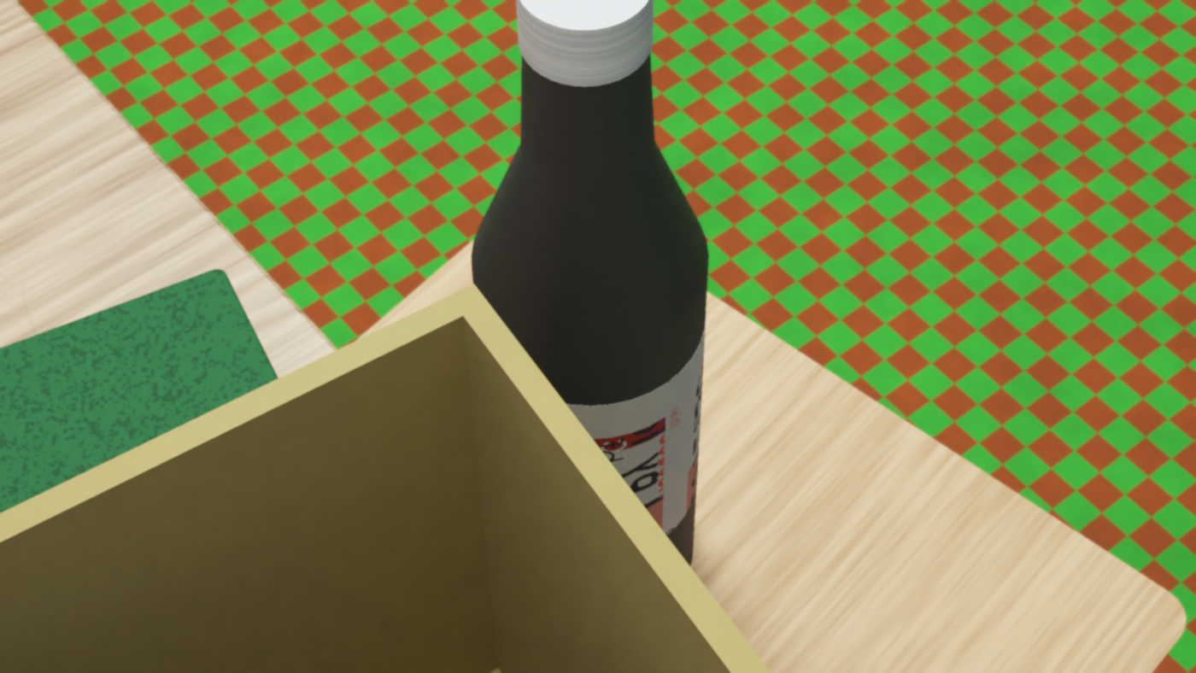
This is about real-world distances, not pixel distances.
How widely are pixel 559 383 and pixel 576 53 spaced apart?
0.335ft

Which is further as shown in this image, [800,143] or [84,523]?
[800,143]

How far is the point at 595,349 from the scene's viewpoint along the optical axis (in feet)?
1.64

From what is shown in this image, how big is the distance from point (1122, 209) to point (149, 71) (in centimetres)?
82.4

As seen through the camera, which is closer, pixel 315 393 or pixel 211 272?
pixel 315 393

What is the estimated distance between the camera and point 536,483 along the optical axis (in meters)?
0.47

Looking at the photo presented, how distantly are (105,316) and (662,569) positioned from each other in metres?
0.27

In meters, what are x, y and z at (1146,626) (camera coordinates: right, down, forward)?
(0.162, 0.086, 0.608)

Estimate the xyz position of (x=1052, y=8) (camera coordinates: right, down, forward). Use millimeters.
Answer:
(398, -287, 1796)

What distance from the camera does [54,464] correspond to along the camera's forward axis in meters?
0.60

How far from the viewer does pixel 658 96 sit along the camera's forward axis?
173.7cm

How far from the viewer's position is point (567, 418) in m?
0.45

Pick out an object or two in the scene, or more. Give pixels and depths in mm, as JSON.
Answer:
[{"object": "bottle", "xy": [603, 250], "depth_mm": 484}]

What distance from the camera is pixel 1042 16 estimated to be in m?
1.79

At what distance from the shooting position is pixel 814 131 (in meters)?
1.71

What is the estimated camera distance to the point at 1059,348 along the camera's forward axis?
1571 mm

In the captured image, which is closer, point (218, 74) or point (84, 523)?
point (84, 523)

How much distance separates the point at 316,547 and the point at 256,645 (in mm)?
35
